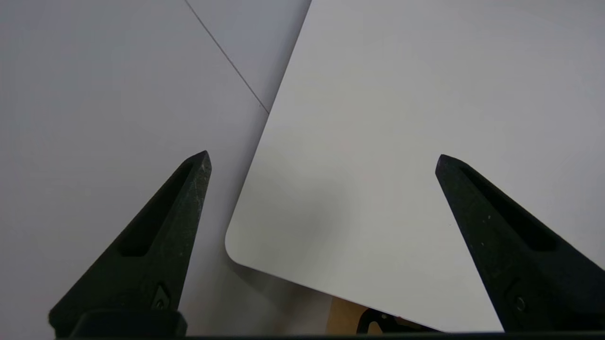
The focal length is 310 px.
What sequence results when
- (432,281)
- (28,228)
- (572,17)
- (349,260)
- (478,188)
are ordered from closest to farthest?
(478,188)
(28,228)
(432,281)
(349,260)
(572,17)

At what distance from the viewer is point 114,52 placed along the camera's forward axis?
21.4cm

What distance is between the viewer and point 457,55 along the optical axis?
350mm

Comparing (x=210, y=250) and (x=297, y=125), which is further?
(x=297, y=125)

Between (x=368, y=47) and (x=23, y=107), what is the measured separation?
0.35m

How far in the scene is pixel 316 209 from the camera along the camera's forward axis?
332 millimetres

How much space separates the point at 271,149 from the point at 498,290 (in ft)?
1.03

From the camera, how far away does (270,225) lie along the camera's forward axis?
341 millimetres

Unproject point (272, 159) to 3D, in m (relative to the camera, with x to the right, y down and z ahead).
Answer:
(-0.037, -0.015, 0.373)

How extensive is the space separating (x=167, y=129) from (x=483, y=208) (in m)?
0.25

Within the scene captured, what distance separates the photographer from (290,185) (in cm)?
35.2

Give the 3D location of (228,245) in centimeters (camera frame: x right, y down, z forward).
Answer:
(-8.4, 8.4, 34.7)

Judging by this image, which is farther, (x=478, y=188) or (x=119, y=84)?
(x=119, y=84)

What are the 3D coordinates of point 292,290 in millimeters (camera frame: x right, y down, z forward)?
(-14, 188, 481)

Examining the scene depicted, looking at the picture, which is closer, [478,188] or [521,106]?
[478,188]

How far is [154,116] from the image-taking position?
254 mm

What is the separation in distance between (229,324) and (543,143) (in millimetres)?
415

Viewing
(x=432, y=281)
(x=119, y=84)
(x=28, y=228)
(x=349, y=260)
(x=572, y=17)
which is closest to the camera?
(x=28, y=228)

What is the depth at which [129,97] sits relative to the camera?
23.0 centimetres

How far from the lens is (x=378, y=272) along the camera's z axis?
11.38 inches

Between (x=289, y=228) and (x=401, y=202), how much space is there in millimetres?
122

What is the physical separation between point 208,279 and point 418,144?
0.28 meters

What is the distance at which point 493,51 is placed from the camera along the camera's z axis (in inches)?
13.29
